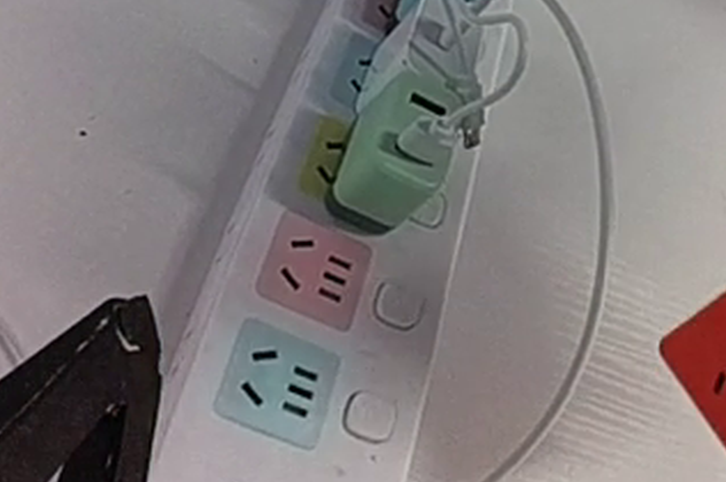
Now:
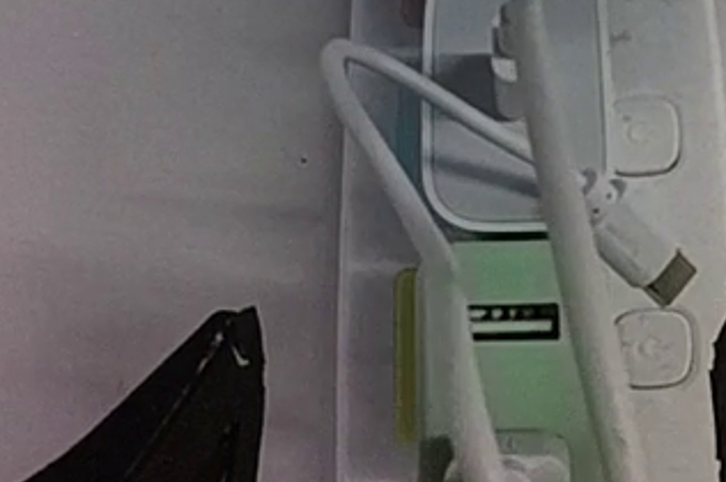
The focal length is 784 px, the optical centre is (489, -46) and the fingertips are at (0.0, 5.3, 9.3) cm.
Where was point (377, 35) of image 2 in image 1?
[347, 14]
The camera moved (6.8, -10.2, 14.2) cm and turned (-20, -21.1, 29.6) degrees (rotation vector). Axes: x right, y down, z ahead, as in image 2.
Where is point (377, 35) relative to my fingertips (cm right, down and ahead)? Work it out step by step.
Match in image 1: (347, 14)
Lens distortion: small
With the camera's turn undone = (347, 14) rotated by (20, 21.1, -29.6) degrees = (606, -267)
Shift in y = -267 - 35 = -302 px
Pixels from centre = -267 - (-46) = -221 px
Depth = (focal length × move down - pixels from centre × move ahead) / shift = (784 × (-10.2) - (-221) × 14.2) / (-302) = (-7996.8 - (-3138.2)) / (-302) = -4858.6 / (-302) = 16.1 cm
Right of the camera = (x - centre x) × depth / focal length = (377 - 489) × 16.1 / 784 = -2.3 cm
Down from the camera = (y - centre y) × depth / focal length = (35 - (-46)) × 16.1 / 784 = 1.7 cm
From the fingertips = (right, down, depth) - fingertips = (-2.3, 1.7, 16.1) - (0.0, 5.3, 9.3) = (-2.3, -3.6, 6.8) cm
Would the fingertips close on that exact spot? no
